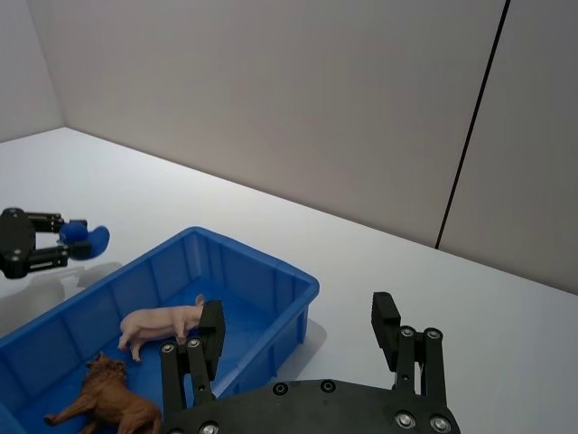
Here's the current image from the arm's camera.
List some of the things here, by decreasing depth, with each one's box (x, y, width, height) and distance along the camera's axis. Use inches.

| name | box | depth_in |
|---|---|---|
| blue plastic bin | [0, 228, 319, 206] | 15.6 |
| pink toy pig | [118, 295, 86, 67] | 13.6 |
| brown toy lion | [44, 353, 117, 81] | 10.9 |

